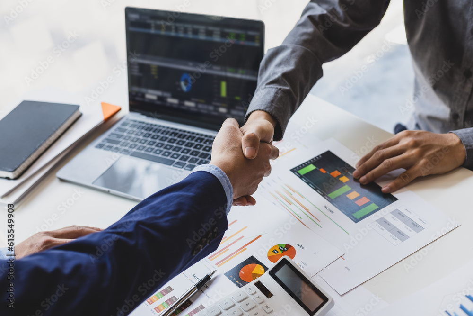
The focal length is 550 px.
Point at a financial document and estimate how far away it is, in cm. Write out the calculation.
Position in the image: (352, 213)
Endpoints: (274, 167), (418, 248)
Apparent size = √((418 − 274)² + (248 − 167)²) = 165 px
Physical size ≈ 24.9 cm
Depth = focal length × physical size / apparent size = 550 × 24.9 / 165 = 83.0 cm
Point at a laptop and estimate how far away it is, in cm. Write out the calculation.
Position in the image: (172, 99)
Endpoints: (104, 190), (233, 18)
Apparent size = √((233 − 104)² + (190 − 18)²) = 215 px
Physical size ≈ 38.8 cm
Depth = focal length × physical size / apparent size = 550 × 38.8 / 215 = 99.3 cm
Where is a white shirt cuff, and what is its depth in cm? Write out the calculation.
Position in the image: (222, 180)
Endpoints: (206, 164), (232, 202)
Apparent size = √((232 − 206)² + (202 − 164)²) = 46 px
Physical size ≈ 6.3 cm
Depth = focal length × physical size / apparent size = 550 × 6.3 / 46 = 75.3 cm
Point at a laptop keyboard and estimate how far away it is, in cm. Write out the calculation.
Position in the image: (159, 144)
Endpoints: (103, 139), (210, 152)
Apparent size = √((210 − 103)² + (152 − 139)²) = 108 px
Physical size ≈ 19.3 cm
Depth = focal length × physical size / apparent size = 550 × 19.3 / 108 = 98.3 cm
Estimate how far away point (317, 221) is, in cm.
81.4
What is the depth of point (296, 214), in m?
0.828
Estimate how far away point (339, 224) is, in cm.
80.4
